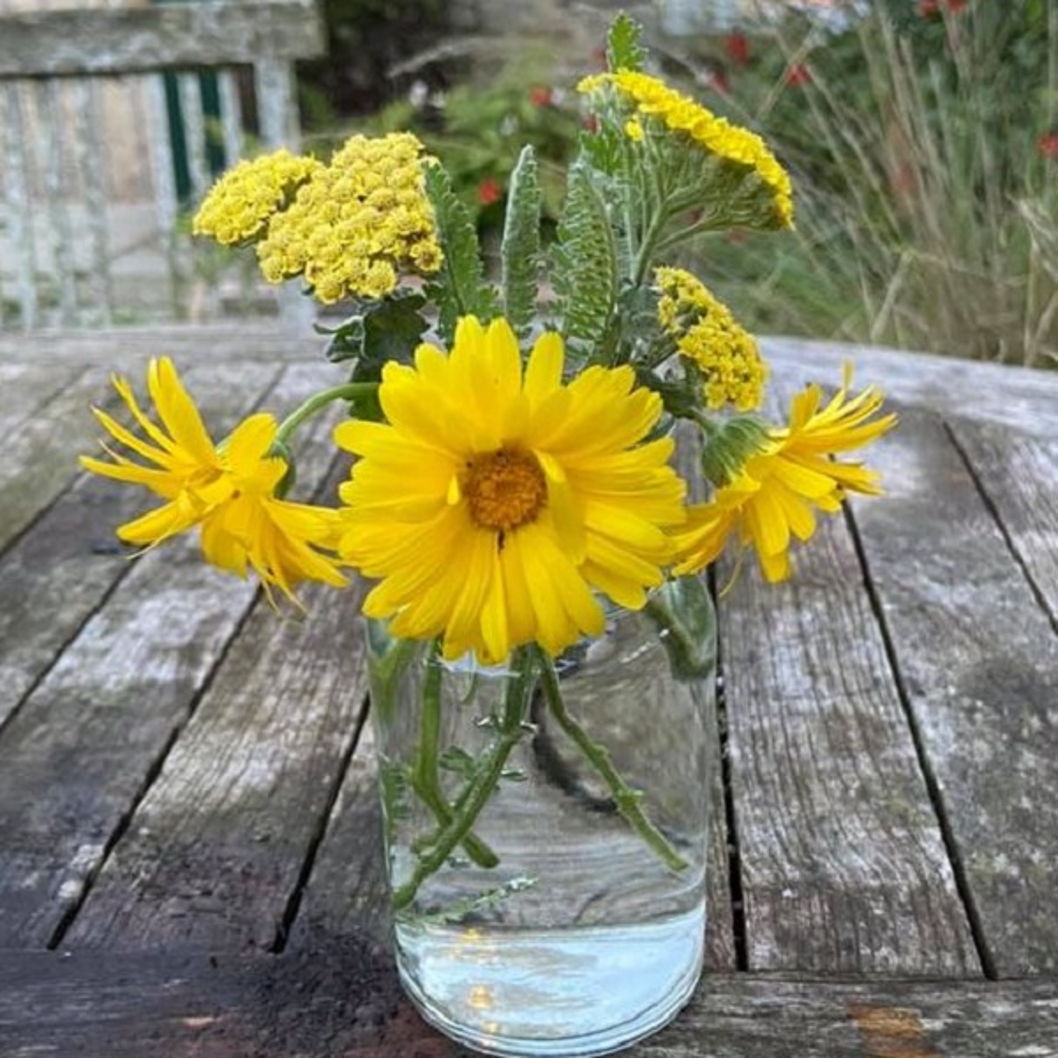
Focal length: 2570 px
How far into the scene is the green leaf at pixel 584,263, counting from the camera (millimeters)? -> about 633 mm
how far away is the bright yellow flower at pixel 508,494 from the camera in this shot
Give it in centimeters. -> about 59.3 cm
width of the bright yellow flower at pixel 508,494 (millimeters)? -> about 76 mm
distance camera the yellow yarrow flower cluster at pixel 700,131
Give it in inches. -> about 23.7 in
